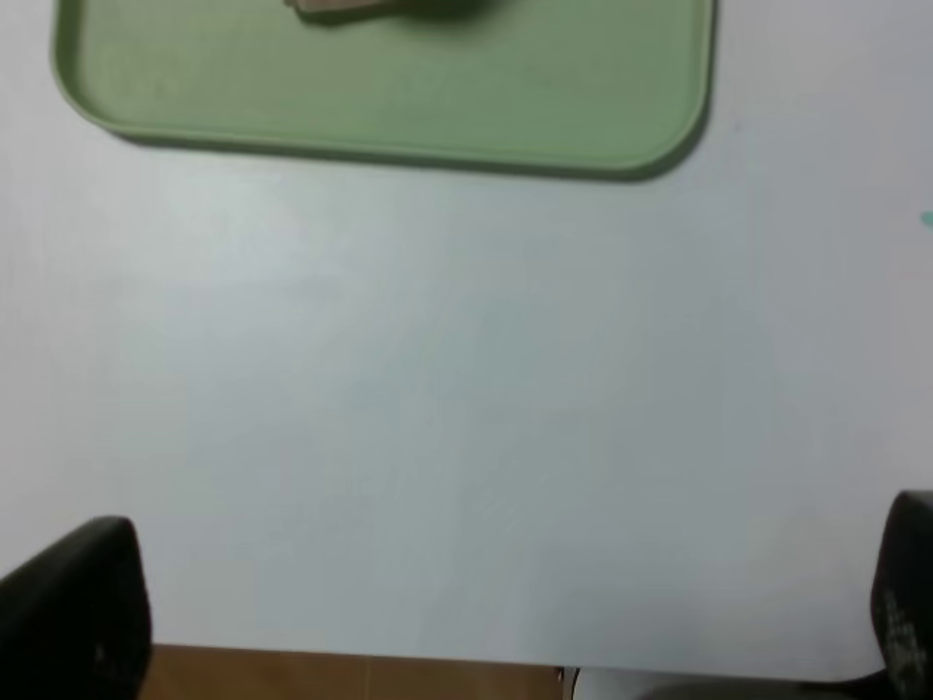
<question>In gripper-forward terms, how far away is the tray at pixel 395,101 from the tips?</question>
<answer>about 11.2 in</answer>
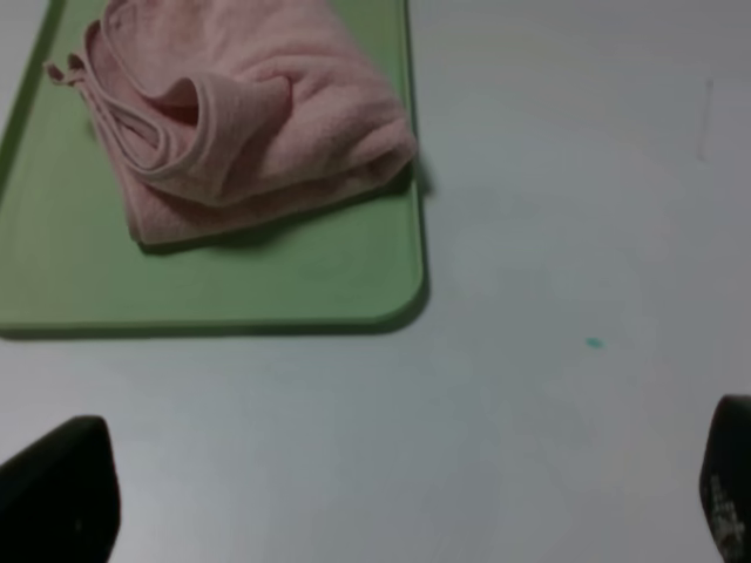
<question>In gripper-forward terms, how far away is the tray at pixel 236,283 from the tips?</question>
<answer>about 11.6 in</answer>
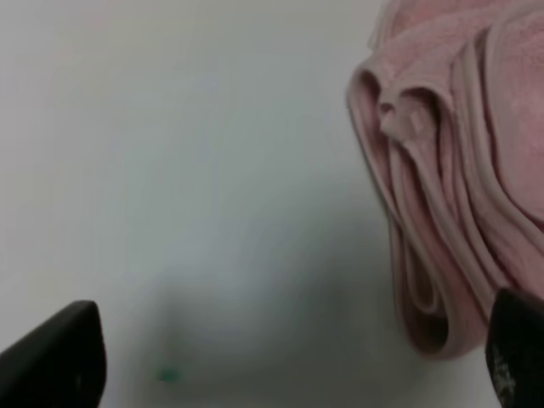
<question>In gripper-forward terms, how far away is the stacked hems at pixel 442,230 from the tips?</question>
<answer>about 3.2 in</answer>
